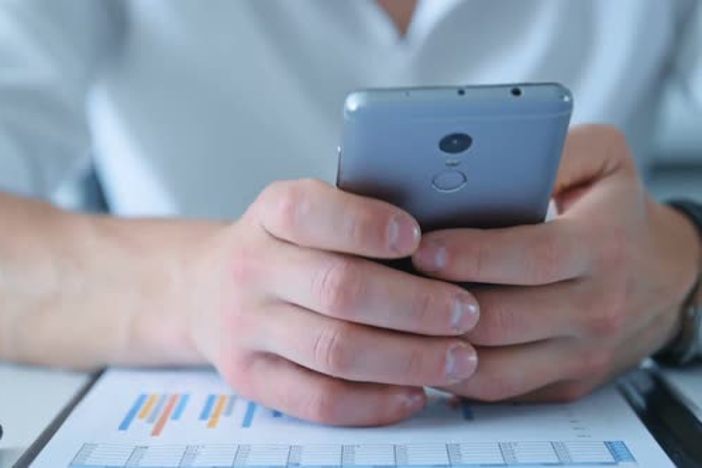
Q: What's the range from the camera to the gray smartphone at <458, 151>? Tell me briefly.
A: Along the camera's viewing axis, the gray smartphone at <458, 151> is 0.434 meters out.
